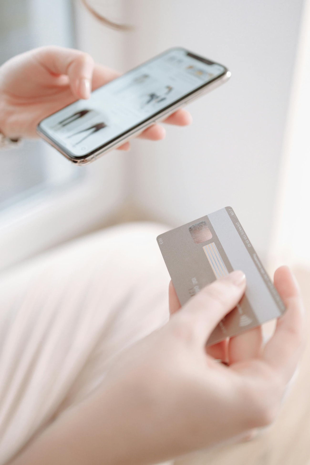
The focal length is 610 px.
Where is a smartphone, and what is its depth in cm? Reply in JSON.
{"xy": [130, 104], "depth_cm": 55.4}
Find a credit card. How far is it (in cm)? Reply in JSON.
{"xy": [216, 261], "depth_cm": 35.5}
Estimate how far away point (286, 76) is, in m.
0.74
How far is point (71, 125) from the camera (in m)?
0.54
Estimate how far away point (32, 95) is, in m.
0.61
